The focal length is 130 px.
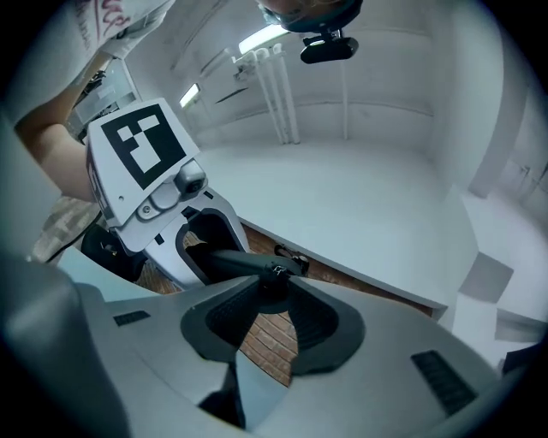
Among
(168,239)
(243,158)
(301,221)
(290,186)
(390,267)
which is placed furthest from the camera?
(243,158)

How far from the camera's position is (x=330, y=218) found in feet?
2.72

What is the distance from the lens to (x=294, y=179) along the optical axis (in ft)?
4.10

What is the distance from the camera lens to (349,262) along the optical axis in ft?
1.98

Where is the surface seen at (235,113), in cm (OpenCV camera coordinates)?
(-90.1, -242.1, 246.4)

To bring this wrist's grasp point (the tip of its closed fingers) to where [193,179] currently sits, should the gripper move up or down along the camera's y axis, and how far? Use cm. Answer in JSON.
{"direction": "up", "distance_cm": 8.7}

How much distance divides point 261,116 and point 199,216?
2913mm

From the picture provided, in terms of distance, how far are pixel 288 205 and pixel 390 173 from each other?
1062mm

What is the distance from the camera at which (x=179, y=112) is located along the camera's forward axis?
312.5cm

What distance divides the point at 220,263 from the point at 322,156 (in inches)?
65.96

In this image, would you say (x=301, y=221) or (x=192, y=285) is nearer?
(x=192, y=285)

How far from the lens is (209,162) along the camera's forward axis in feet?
8.18

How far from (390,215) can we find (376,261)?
0.38m

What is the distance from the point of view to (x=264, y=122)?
2.29 meters

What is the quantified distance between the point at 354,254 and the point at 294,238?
0.36m

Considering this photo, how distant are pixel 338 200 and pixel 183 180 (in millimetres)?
1003

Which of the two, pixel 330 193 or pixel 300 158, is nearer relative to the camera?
pixel 330 193

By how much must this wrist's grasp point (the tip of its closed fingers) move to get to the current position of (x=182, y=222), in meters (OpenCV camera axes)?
(-0.082, -0.048, 0.006)

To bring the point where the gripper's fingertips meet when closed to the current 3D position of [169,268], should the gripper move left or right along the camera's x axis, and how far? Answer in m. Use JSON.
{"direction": "left", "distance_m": 0.084}

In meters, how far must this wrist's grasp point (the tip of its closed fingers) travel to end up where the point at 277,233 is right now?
0.77

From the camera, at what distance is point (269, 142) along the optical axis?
2.28 metres

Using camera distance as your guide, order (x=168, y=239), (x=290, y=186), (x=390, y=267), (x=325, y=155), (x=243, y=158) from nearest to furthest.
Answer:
(x=168, y=239)
(x=390, y=267)
(x=290, y=186)
(x=325, y=155)
(x=243, y=158)

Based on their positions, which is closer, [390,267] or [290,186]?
[390,267]

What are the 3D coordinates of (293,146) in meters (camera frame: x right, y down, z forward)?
(0.301, -1.109, 1.866)

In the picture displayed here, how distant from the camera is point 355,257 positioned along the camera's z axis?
61.1 centimetres

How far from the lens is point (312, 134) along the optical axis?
2016 millimetres

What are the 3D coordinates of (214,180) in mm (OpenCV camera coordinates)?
(-863, -534, 1751)
